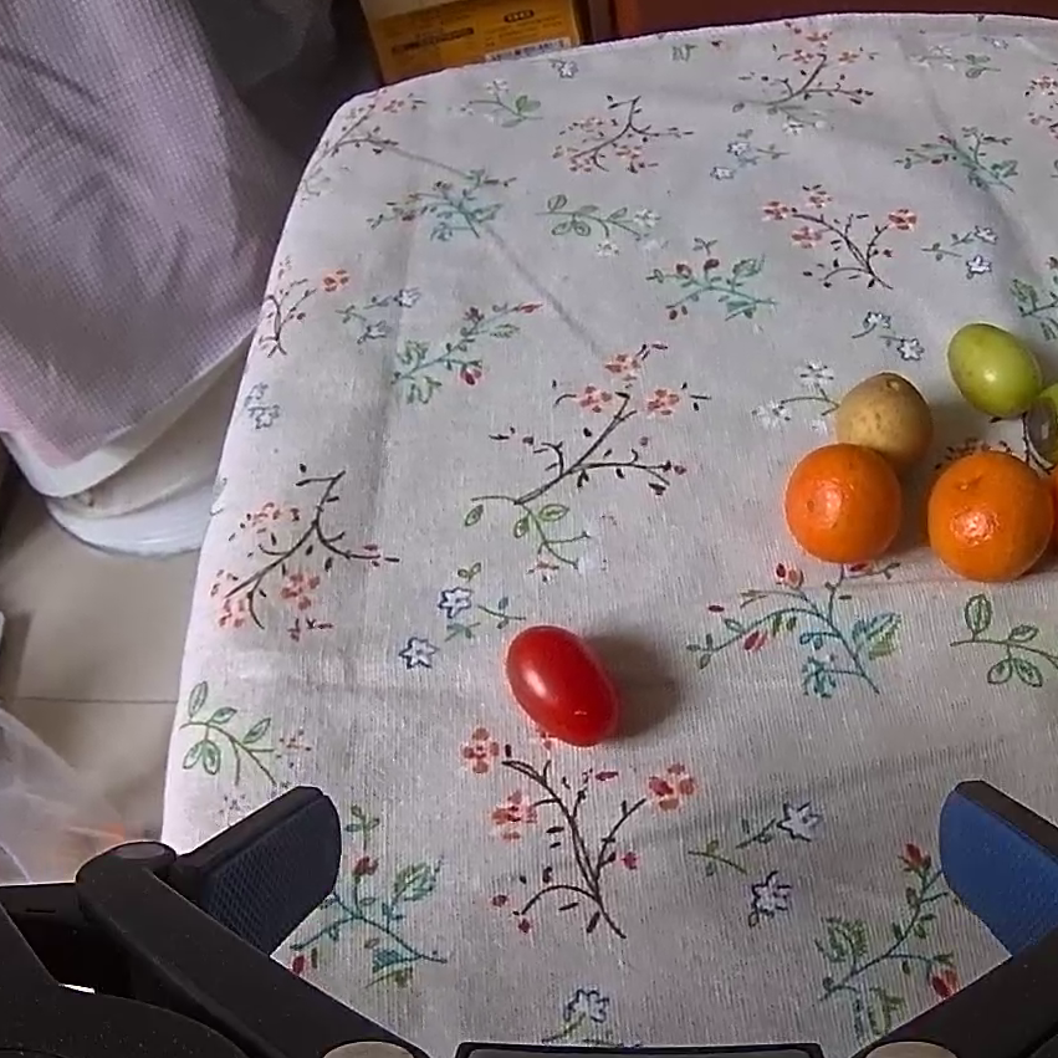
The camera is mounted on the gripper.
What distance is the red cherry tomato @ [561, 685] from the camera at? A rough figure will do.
Around 8 inches
